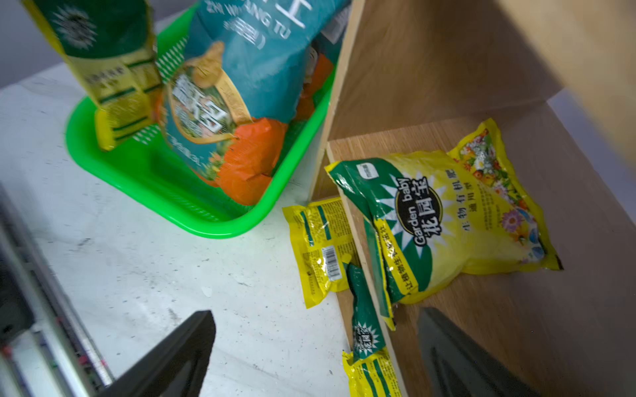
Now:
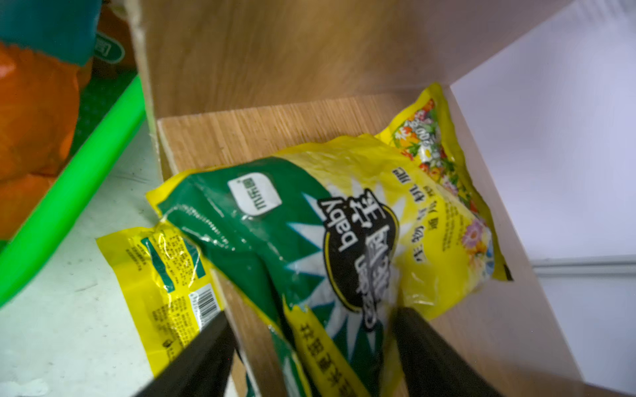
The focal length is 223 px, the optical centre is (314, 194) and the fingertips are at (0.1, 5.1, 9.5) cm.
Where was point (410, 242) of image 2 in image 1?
[457, 217]
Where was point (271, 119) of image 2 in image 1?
[376, 139]
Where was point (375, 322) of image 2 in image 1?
[423, 244]
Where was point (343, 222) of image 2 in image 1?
[406, 189]
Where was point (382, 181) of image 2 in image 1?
[435, 174]
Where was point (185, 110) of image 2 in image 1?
[338, 137]
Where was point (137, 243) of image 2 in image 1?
[298, 214]
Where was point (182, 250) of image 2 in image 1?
[319, 221]
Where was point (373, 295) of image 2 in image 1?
[422, 231]
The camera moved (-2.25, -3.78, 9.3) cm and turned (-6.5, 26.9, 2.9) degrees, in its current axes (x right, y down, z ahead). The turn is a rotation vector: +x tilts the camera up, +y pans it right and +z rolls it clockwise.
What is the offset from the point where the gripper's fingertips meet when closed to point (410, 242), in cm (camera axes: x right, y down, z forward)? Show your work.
Same point in image 1: (457, 217)
Lens distortion: small
Corrected for the turn = (457, 217) rotated by (6.5, -26.9, -2.9) degrees = (336, 186)
Shift in x = 336 - 410 = -74 px
Pixels from centre = 336 - 314 = 22 px
Depth = (focal length * move right - pixels from centre * move ahead) / shift = (223 * (-2.25) - 22 * 9.3) / (-74) = (-501.75 - 204.6) / (-74) = -706.35 / (-74) = 9.5 cm
Right of the camera ≈ 4.1 cm
Down from the camera ≈ 1.9 cm
From the fingertips = (right, down, depth) - fingertips = (4.1, 1.9, 9.5) - (0.1, 5.1, 9.5) = (4.0, -3.2, 0.0) cm
Would closing now pinch that exact spot? no
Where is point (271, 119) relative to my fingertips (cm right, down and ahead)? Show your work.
Same point in image 1: (376, 139)
Lens distortion: small
Corrected for the turn = (376, 139) rotated by (6.5, -26.9, -2.9) degrees = (266, 111)
Shift in y = 111 - 119 = -8 px, too small to triangulate
Depth by eye ≈ 10.8 cm
Right of the camera ≈ -2.1 cm
Down from the camera ≈ -3.4 cm
From the fingertips = (right, down, depth) - fingertips = (-2.1, -3.4, 10.8) - (0.1, 5.1, 9.5) = (-2.2, -8.5, 1.3) cm
Would closing now pinch that exact spot? no
